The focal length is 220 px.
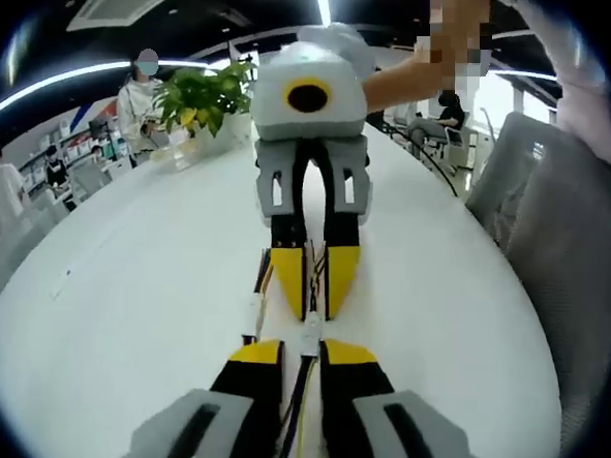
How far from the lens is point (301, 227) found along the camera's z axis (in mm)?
143

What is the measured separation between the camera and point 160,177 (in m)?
0.55

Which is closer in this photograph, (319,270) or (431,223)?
(319,270)

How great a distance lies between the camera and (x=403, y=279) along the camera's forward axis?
16.5 centimetres

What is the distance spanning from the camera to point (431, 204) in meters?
0.27

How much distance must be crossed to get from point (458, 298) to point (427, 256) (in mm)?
54

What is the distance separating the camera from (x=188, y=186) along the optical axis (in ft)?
1.35

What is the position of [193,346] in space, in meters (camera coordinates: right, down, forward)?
(-0.080, 0.083, 0.123)

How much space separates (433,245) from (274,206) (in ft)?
0.54

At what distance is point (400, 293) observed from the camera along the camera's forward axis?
0.15 m

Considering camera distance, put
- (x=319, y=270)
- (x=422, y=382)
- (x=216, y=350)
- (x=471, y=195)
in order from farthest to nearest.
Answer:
(x=471, y=195)
(x=319, y=270)
(x=216, y=350)
(x=422, y=382)

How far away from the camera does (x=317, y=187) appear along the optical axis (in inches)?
13.03

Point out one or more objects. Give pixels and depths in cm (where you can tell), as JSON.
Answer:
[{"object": "potted plant", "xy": [204, 96], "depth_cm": 48.4}, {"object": "white table", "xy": [131, 293], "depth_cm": 16.5}, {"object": "white connector", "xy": [256, 309], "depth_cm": 14.6}, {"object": "grey mesh chair", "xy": [555, 210]}]

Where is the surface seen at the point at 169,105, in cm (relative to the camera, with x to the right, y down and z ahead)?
(-42.1, -38.8, 49.7)

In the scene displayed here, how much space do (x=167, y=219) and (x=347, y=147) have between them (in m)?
0.29

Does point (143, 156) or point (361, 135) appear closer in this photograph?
point (361, 135)

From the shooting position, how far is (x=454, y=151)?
8.782 ft

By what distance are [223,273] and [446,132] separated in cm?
317.2
